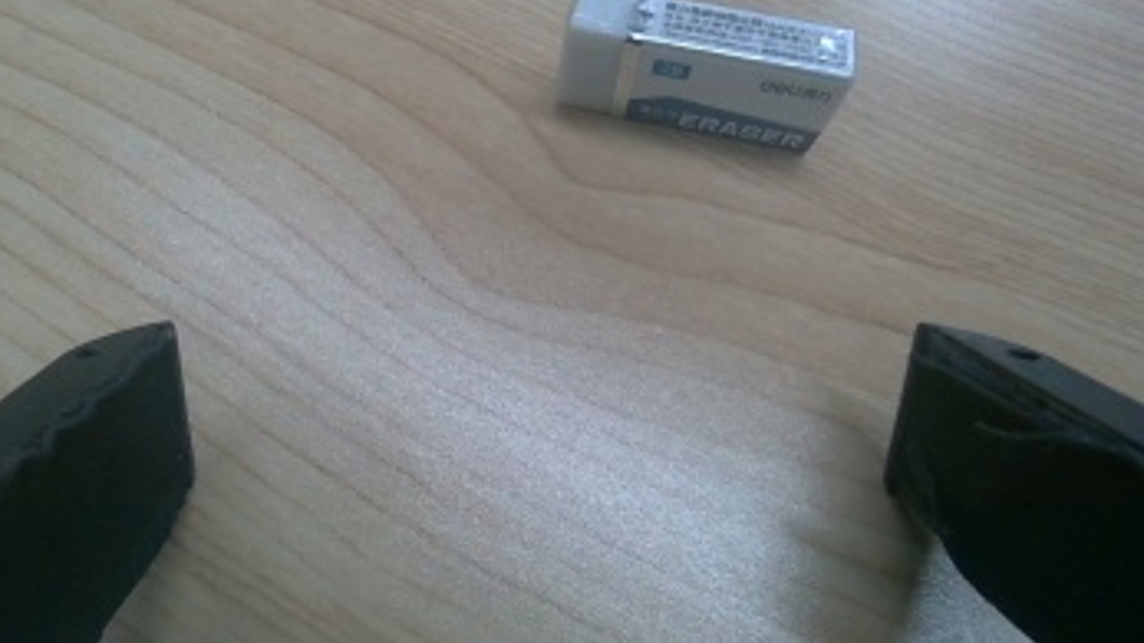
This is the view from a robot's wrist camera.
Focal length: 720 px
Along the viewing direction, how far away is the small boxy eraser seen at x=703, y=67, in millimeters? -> 108
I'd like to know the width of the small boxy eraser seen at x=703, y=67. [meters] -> 0.019
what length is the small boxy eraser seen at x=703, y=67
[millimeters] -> 43
